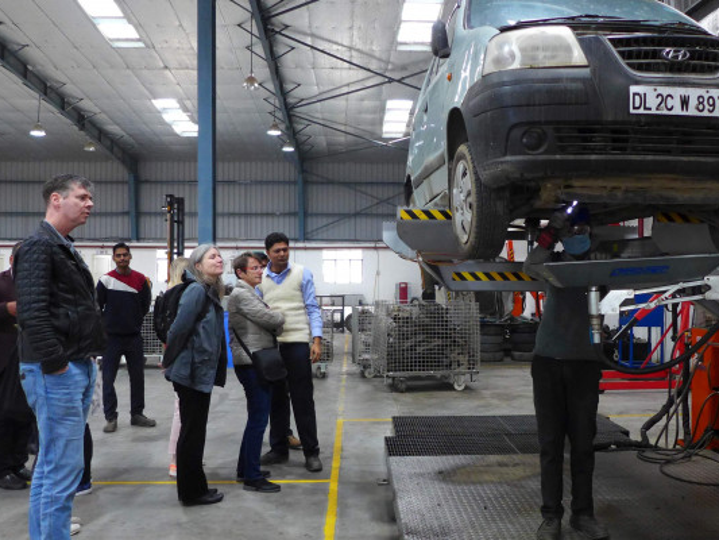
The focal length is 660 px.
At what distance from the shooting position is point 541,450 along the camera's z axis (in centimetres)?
298

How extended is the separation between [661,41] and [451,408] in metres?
5.33

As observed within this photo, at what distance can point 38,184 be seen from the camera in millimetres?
25243

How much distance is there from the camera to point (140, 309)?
246 inches

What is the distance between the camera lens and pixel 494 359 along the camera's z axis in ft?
37.1

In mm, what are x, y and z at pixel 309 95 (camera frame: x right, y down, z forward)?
(-1241, -4421, 16819)

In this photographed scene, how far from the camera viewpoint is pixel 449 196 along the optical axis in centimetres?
319

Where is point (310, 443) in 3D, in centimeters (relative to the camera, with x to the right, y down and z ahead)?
(-34, 124, 475)

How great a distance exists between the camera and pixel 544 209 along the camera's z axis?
297 cm

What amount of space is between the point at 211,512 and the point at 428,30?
34.7 feet

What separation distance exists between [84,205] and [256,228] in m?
22.0

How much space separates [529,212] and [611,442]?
7.29 feet

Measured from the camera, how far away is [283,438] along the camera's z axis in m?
4.99

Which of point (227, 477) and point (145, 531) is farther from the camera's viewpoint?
point (227, 477)

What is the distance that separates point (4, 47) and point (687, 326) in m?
14.7

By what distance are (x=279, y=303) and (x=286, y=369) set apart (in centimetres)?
47

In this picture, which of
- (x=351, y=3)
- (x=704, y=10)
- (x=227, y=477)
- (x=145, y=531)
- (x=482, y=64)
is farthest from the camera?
(x=351, y=3)

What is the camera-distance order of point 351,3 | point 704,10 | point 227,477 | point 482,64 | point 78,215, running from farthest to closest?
point 351,3, point 704,10, point 227,477, point 78,215, point 482,64

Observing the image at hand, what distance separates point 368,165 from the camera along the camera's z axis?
24273 mm

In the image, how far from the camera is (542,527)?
2.89 m

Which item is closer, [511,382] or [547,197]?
[547,197]

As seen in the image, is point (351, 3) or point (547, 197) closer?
point (547, 197)

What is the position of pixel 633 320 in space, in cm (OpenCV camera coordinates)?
(135, 25, 315)
